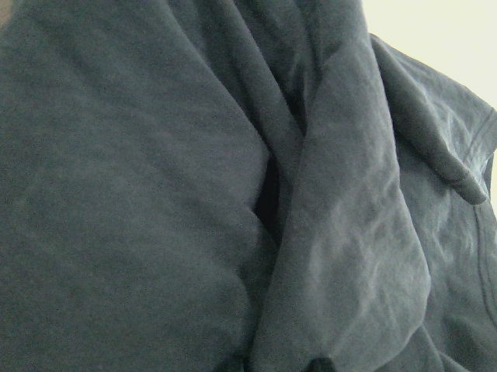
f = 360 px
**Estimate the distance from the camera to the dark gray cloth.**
~14.8 cm

